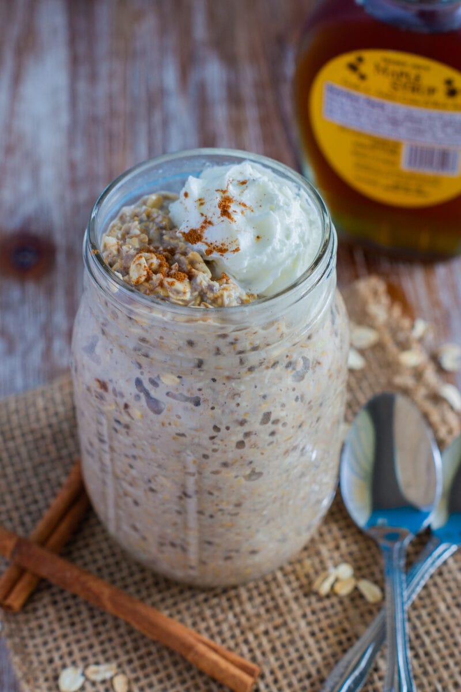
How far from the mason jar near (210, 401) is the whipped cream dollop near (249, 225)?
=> 2.0 inches
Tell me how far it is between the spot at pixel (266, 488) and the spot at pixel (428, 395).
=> 4.8 inches
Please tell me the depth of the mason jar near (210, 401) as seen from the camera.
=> 14.5 inches
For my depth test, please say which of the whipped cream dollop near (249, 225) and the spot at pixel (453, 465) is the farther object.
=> the spot at pixel (453, 465)
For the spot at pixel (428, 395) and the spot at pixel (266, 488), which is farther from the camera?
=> the spot at pixel (428, 395)
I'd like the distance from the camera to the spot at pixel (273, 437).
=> 15.0 inches
